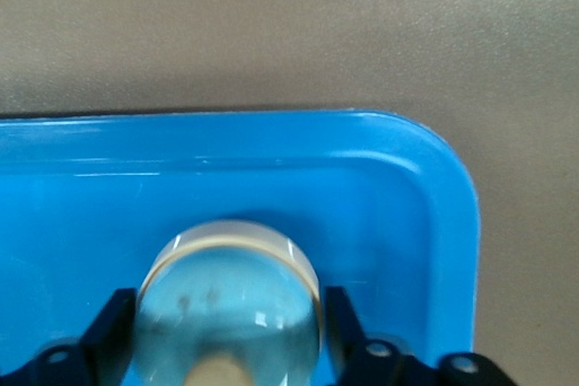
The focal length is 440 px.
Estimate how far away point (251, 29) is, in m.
0.155
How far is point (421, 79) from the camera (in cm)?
15.5
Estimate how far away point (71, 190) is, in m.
0.167
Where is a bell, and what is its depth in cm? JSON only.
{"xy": [229, 306], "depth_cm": 12.3}
